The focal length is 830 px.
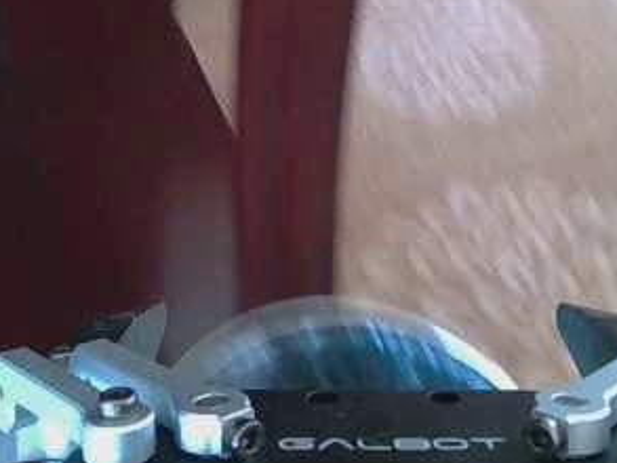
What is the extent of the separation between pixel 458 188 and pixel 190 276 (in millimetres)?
342

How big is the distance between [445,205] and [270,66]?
45.8cm

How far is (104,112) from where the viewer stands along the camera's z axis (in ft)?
2.589

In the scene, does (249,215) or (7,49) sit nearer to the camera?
(249,215)

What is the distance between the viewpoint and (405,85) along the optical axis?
992 mm

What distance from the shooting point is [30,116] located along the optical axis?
0.770 meters

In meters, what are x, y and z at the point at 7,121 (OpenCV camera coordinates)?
(-0.279, -0.103, 0.761)

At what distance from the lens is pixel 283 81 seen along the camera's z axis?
0.472m

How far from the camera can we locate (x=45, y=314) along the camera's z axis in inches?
25.74

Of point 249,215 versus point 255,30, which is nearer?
point 255,30

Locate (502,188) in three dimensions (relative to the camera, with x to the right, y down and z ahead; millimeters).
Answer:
(215, -49, 909)

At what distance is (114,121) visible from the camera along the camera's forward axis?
2.579ft

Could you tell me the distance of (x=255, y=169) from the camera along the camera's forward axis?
513mm

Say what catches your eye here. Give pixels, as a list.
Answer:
- maroon trash bin [329, 352]

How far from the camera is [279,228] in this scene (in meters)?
0.549

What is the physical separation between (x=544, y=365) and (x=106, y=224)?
1.369 ft

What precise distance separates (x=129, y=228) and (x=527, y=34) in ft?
2.129
